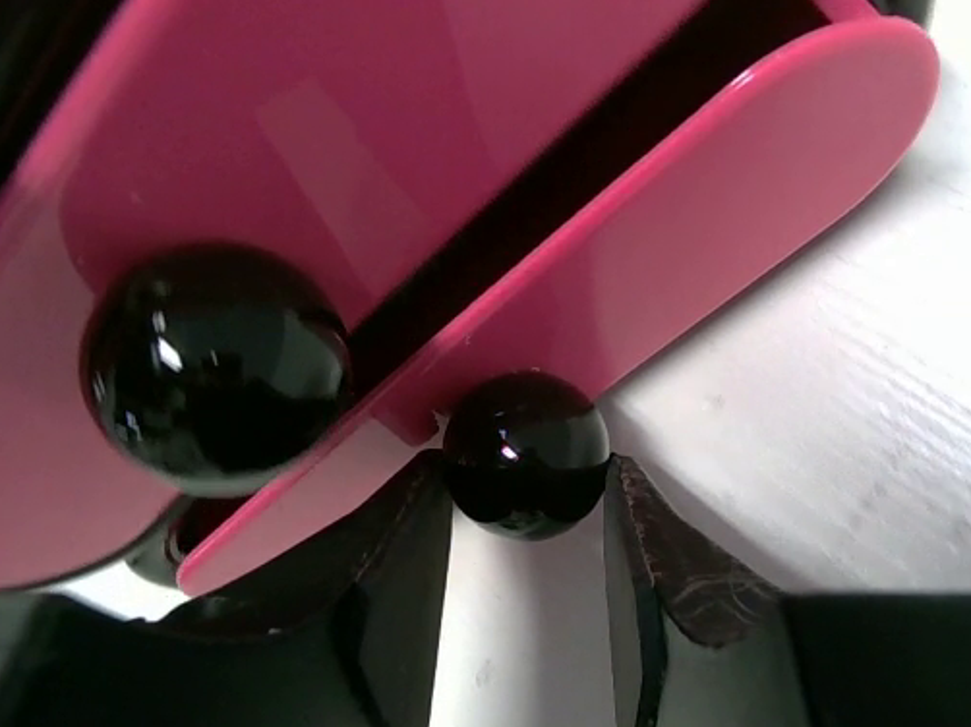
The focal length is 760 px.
What's the depth to the knob at <215, 370>? A rough figure will do. Spell it out.
Answer: Nine centimetres
I'd like to know the width of the knob at <215, 370>. A rough figure will do. Spell it out.
Answer: Three centimetres
